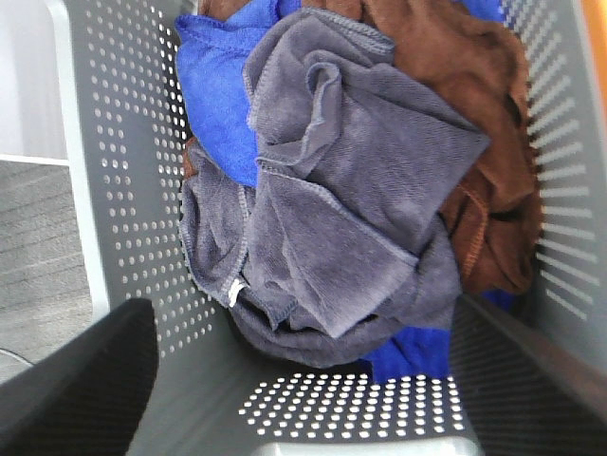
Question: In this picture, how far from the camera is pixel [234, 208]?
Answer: That's 34.6 cm.

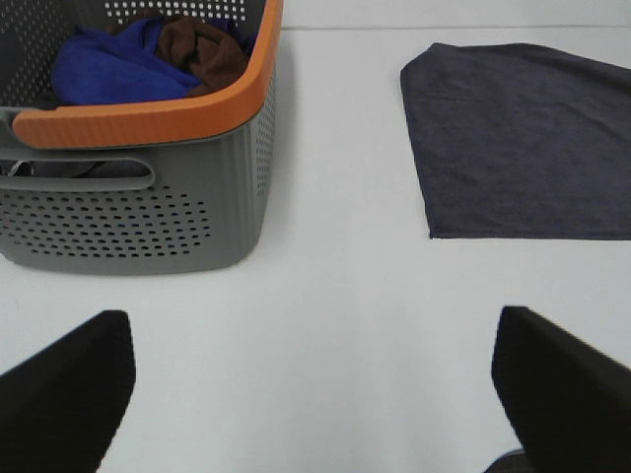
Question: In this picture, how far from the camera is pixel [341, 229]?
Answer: That's 47.8 cm.

